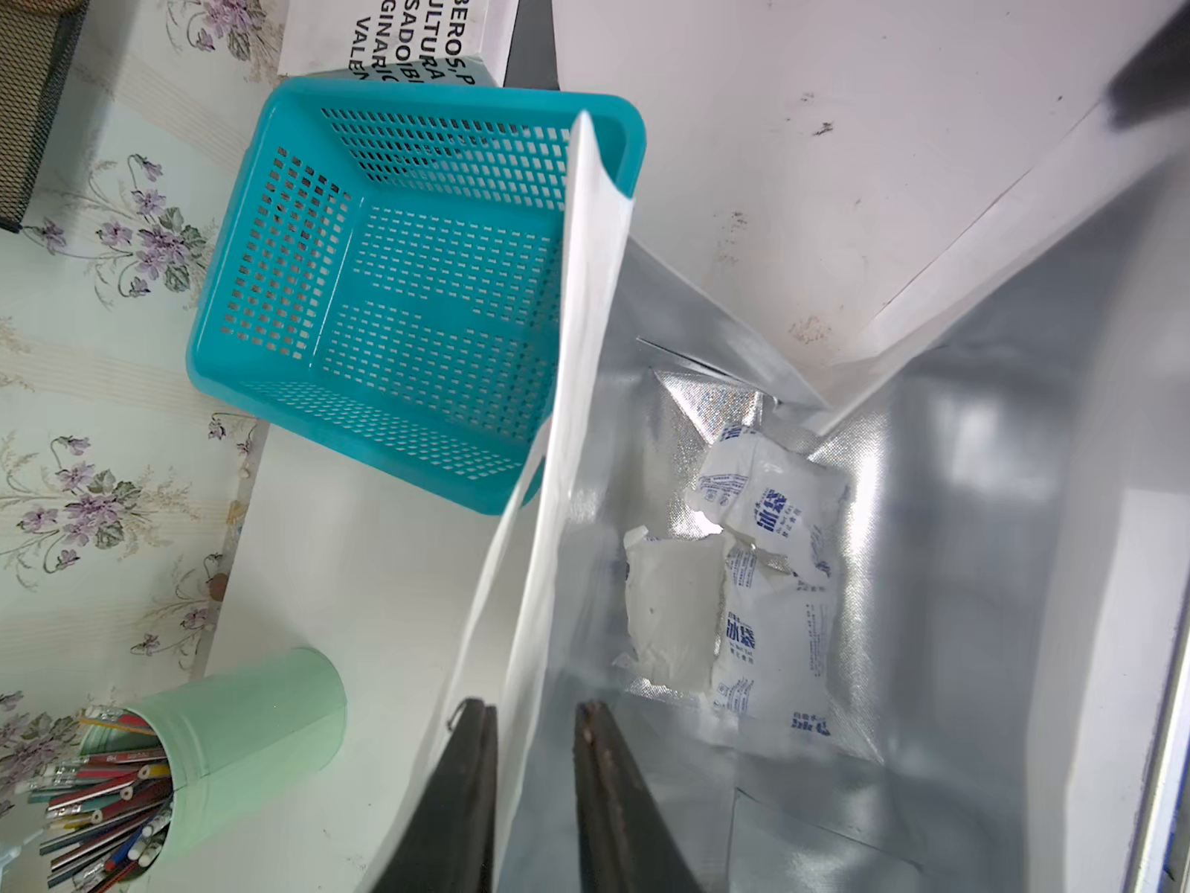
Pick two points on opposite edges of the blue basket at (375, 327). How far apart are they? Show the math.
True size ≈ 26.3 cm
Edge pixels: (333, 448), (472, 87)
Size in the image = √((472 − 333)² + (448 − 87)²) = 387 px
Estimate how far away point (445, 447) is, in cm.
39.8
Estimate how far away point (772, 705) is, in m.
0.32
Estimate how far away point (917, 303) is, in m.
0.34
